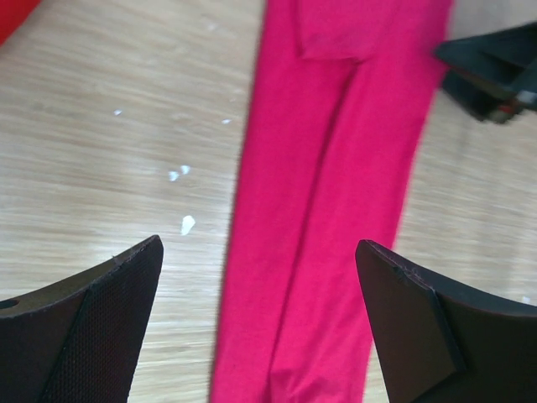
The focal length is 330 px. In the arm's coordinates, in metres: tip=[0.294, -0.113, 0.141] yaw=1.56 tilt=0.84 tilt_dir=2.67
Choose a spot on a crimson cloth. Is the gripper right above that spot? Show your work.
Crimson cloth: pixel (349, 75)
Going straight down, the gripper lands at: (190, 204)
Offset right in the image ≈ 0.154 m
Offset up in the image ≈ 0.116 m
Image right, in the arm's axes = (cos(yaw), sin(yaw)) = (cos(1.56), sin(1.56)) = (0.011, 1.000)
Image up, in the arm's axes = (-sin(yaw), cos(yaw)) = (-1.000, 0.011)
Move = offset right * image right + offset up * image up = 0.154 * (0.011, 1.000) + 0.116 * (-1.000, 0.011) = (-0.114, 0.155) m
Goal = tip + move = (0.294, -0.113) + (-0.114, 0.155) = (0.180, 0.042) m
Distance to move = sqrt((-0.114)^2 + 0.155^2) = 0.192 m
Lined up (within 0.02 m)? 0.192 >= 0.02, so no
